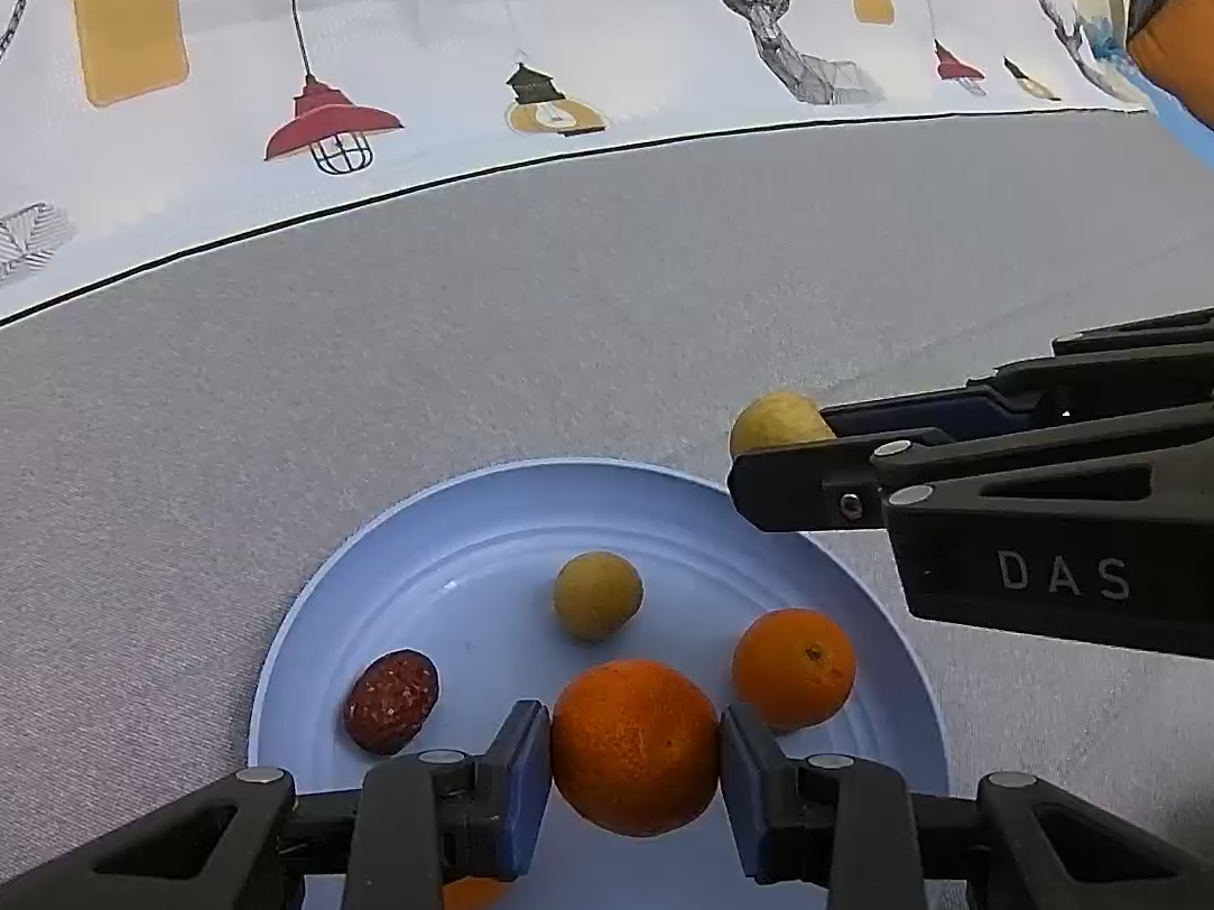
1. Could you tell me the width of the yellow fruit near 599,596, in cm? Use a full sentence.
A gripper closing on the yellow fruit near 599,596 needs an opening of about 2.9 cm.
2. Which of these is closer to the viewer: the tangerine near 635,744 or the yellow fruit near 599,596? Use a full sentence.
Between the tangerine near 635,744 and the yellow fruit near 599,596, the one closer to the camera is the tangerine.
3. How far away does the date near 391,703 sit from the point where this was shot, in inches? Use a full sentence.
Relative to the camera, the date near 391,703 sits at a depth of 8.7 in.
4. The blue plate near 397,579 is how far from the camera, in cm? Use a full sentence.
Along the camera's viewing axis, the blue plate near 397,579 is 24.9 cm out.
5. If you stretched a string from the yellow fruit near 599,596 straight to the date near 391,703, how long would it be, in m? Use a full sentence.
The yellow fruit near 599,596 and the date near 391,703 are 0.070 m apart.
